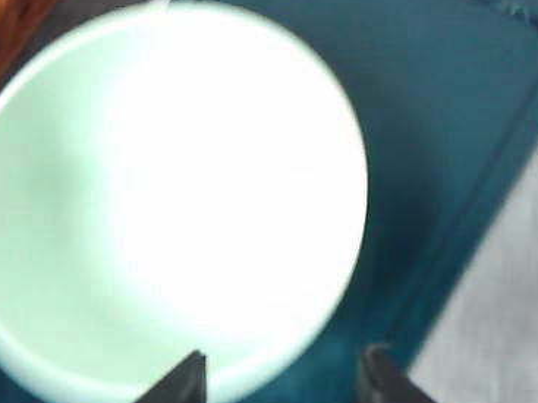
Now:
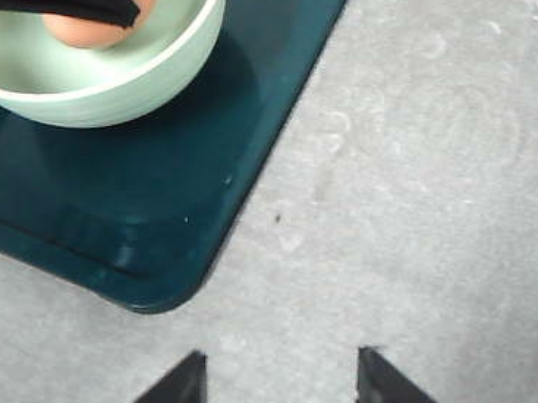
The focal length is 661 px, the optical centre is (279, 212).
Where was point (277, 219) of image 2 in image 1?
out of view
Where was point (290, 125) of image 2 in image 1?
[415, 379]
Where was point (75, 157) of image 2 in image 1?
hidden
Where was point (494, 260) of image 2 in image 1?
out of view
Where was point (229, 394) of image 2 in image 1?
out of view
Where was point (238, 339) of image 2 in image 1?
out of view
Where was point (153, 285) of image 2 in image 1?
out of view
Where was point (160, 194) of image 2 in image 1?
out of view
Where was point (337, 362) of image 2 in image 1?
out of view
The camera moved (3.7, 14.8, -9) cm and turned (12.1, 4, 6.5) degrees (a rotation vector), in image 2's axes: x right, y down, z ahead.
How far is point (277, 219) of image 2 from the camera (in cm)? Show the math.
Match in image 1: out of view, so can't triangulate
Depth by eye ~ 29.9 cm
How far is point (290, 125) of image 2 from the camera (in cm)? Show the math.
Match in image 1: (415, 379)
Lens distortion: small
Corrected for the turn = (415, 379) rotated by (-12.1, -4, -6.5) degrees = (403, 519)
Parallax in y = 519 - 125 = 394 px
Pixels from centre = 519 - 212 = 307 px
Depth = (focal length * move down - pixels from centre * move ahead) / parallax = (661 * 14.8 - 307 * (-9)) / 394 = (9782.8 - (-2763)) / 394 = 12545.8 / 394 = 31.8 cm
